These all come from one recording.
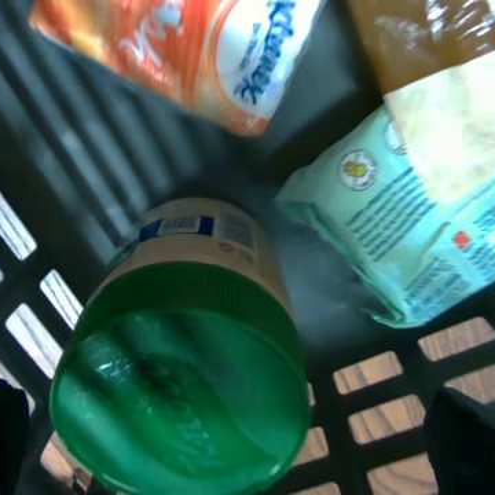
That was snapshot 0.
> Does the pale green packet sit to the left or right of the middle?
right
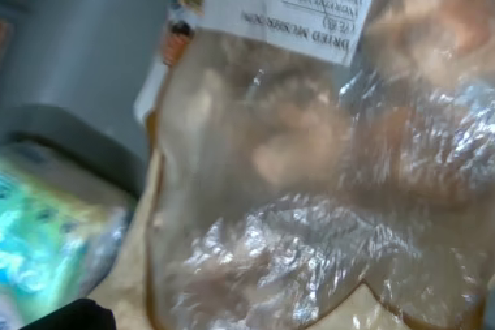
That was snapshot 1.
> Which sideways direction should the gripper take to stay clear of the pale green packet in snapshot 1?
right
